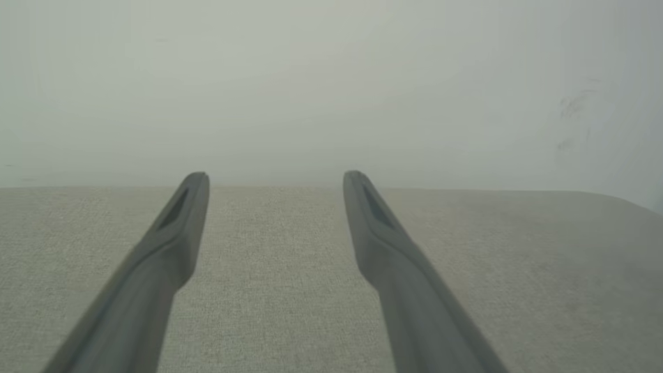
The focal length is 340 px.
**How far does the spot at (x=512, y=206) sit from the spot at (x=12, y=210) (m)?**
0.632 m

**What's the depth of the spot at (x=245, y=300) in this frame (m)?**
0.276 m

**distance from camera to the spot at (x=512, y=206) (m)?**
0.519 m

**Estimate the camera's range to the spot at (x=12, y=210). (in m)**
0.330 m

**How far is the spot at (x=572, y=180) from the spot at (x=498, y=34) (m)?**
0.455 m

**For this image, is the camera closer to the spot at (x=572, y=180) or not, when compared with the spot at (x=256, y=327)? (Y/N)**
N

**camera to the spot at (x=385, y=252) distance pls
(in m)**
0.078 m

